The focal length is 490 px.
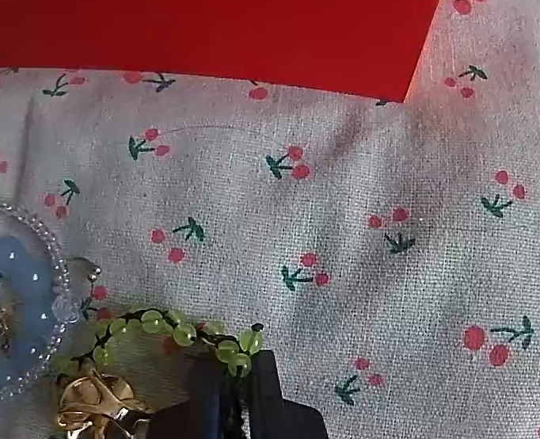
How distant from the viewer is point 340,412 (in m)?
0.11

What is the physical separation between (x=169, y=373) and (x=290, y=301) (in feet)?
0.12

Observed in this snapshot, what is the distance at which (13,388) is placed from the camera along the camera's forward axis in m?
0.12

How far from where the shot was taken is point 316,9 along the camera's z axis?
103 millimetres

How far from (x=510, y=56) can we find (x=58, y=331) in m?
0.16

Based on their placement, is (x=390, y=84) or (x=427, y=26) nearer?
(x=427, y=26)

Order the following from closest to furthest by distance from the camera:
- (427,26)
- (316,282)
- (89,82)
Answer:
(427,26) → (316,282) → (89,82)

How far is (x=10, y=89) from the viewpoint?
0.480 ft

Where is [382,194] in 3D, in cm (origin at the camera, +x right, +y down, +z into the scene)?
(2.9, -0.7, 12.5)

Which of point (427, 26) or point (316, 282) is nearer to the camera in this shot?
point (427, 26)

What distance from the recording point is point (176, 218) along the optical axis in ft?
0.42

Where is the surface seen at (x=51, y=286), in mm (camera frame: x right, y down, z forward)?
(-62, 19, 129)

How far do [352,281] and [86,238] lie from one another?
74 millimetres

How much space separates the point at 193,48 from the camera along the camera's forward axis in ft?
0.42

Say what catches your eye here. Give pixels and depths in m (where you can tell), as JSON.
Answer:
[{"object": "red cardboard box", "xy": [171, 18], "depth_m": 0.115}, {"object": "green beaded bracelet", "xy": [155, 330]}]

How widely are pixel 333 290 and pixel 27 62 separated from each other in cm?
12.3

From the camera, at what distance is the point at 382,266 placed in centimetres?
12.0

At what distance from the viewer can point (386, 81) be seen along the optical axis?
12.6 centimetres
